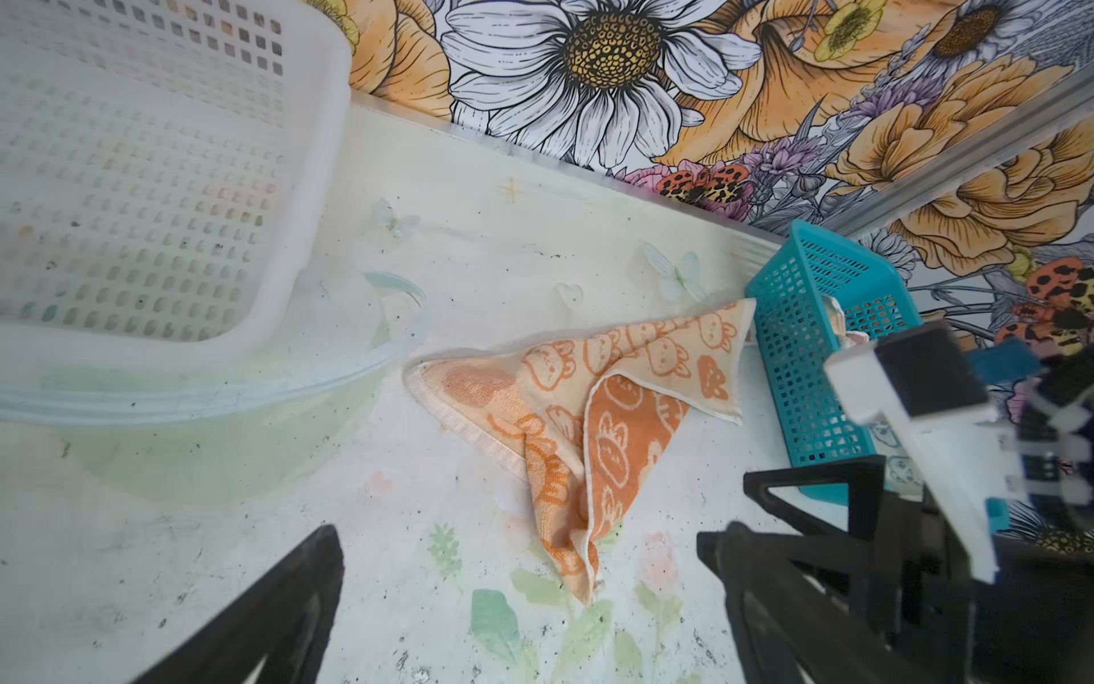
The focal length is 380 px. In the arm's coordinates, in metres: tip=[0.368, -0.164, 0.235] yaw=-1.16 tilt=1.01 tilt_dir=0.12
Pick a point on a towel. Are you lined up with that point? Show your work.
Towel: pixel (597, 415)
Going straight down, the gripper lands at: (397, 548)
Error right in the image ≈ 0.170 m
Error up in the image ≈ 0.106 m
Image right, in the arm's axes = (cos(yaw), sin(yaw)) = (cos(-1.16), sin(-1.16)) = (0.399, -0.917)
Image up, in the arm's axes = (-sin(yaw), cos(yaw)) = (0.917, 0.399)
Move = error right * image right + error up * image up = 0.170 * (0.399, -0.917) + 0.106 * (0.917, 0.399) = (0.165, -0.114) m
New position = tip + move = (0.368, -0.164) + (0.165, -0.114) = (0.533, -0.278) m
Length of the move = sqrt(0.165^2 + (-0.114)^2) = 0.201 m
Lined up (within 0.02 m)? 0.201 >= 0.02, so no
